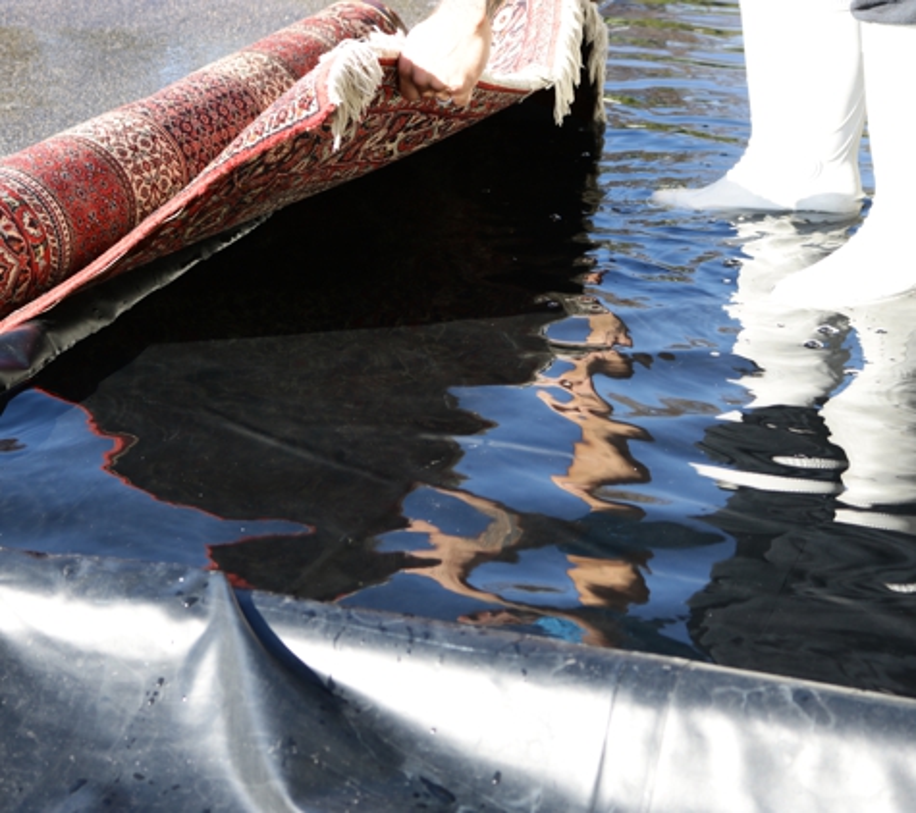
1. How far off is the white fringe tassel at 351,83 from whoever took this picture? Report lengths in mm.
Close to 1493 mm.
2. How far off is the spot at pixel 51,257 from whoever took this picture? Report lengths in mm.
Close to 1629 mm.
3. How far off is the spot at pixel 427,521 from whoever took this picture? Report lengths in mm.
Close to 1297 mm.
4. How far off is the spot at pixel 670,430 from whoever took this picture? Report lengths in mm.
Close to 1445 mm.
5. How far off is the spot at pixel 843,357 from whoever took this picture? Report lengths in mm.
Close to 1597 mm.
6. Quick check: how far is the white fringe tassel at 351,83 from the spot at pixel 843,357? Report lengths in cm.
Around 53.8 cm, point to point.
